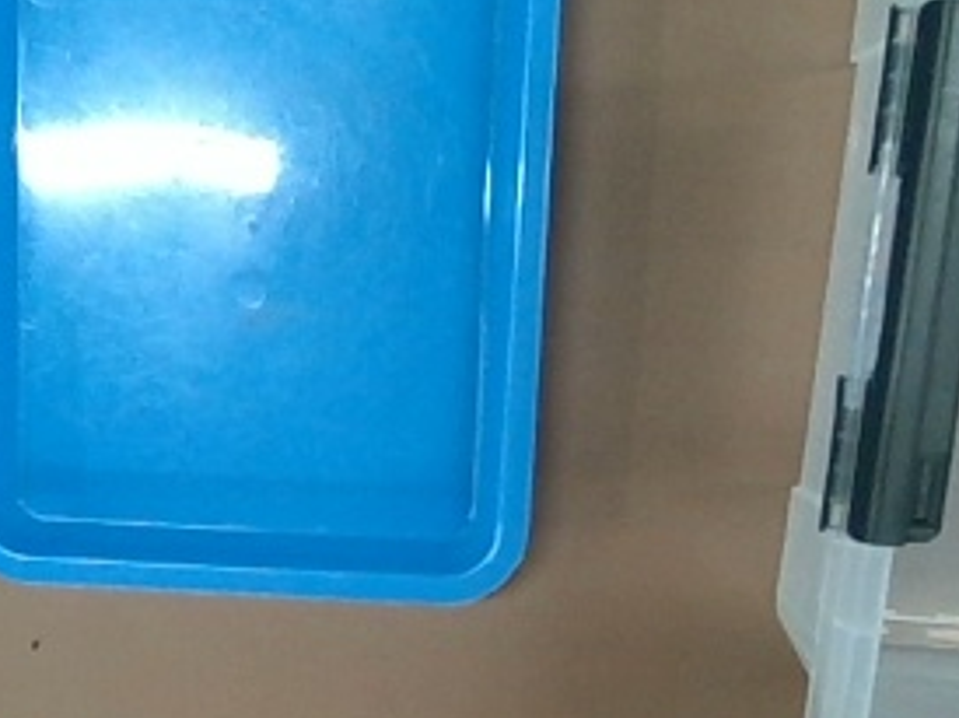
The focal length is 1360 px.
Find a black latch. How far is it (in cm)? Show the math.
Location: (946, 68)
Opposite edges: (875, 544), (957, 1)
Size in pixels = √((957 − 875)² + (544 − 1)²) = 549 px
Physical size ≈ 17.6 cm
Distance from the camera = focal length × physical size / size in pixels = 1360 × 17.6 / 549 = 43.6 cm
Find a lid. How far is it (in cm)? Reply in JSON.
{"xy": [253, 47], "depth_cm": 60.3}
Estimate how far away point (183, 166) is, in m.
0.613
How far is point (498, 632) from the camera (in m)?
0.645
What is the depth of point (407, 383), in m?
0.627
